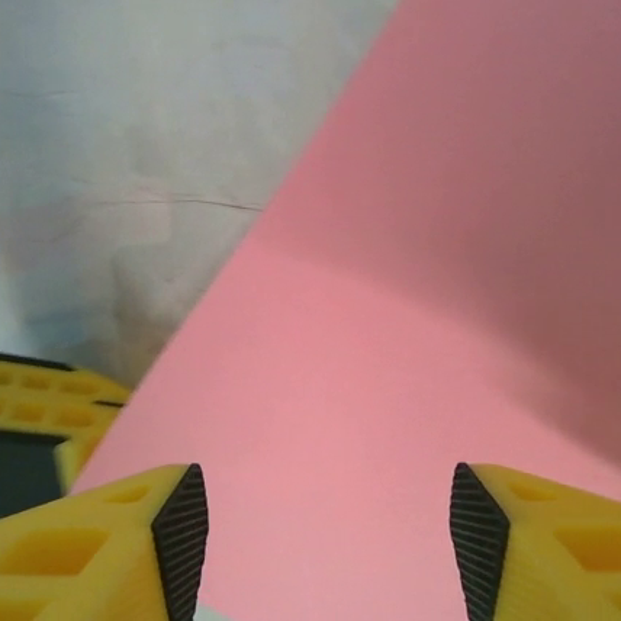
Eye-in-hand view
<question>Give the straight-line distance between the pink sheet @ 518,261 and the tool tip.</question>
<answer>5 cm</answer>
